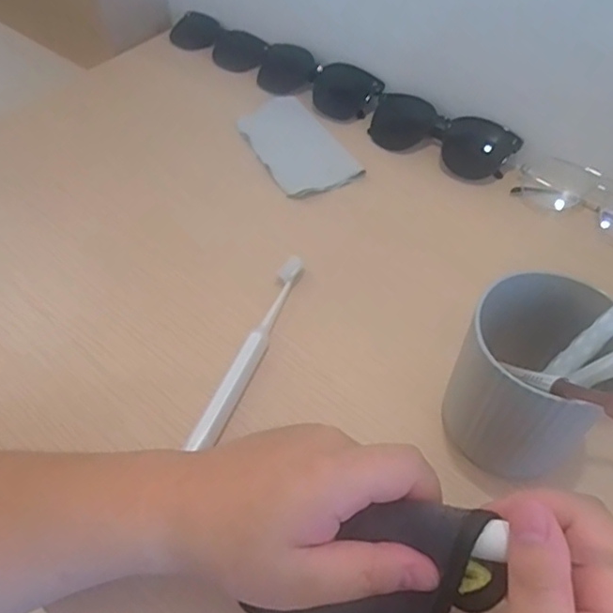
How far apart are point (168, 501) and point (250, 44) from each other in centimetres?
51.4

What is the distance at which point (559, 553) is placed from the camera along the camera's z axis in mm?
209

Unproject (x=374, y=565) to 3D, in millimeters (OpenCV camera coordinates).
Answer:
(29, 109, 241)

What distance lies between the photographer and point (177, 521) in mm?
249

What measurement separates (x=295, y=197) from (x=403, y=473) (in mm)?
302

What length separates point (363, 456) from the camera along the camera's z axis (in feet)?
0.809

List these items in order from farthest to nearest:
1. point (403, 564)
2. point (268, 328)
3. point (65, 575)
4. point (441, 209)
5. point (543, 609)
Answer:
1. point (441, 209)
2. point (268, 328)
3. point (65, 575)
4. point (403, 564)
5. point (543, 609)

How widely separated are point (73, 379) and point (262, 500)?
0.732 feet

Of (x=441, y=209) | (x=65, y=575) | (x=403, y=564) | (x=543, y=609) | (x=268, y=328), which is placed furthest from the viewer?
(x=441, y=209)

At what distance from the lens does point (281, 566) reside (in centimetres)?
23.8

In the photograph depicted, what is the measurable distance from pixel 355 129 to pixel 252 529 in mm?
414

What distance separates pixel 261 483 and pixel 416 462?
69 millimetres

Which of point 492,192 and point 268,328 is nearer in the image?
point 268,328

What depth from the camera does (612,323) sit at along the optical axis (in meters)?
0.291

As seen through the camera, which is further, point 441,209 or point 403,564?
point 441,209

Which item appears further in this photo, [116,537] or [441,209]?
[441,209]

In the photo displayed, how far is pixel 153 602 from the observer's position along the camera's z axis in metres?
0.305

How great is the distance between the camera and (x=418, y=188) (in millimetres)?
504

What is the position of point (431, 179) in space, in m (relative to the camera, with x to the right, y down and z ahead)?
(0.115, -0.116, 0.508)

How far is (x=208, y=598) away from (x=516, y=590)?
0.550 ft

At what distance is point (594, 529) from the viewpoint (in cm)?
22.1

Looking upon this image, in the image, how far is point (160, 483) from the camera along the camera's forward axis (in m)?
0.265

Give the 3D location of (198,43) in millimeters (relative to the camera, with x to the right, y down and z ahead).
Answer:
(-123, -301, 628)
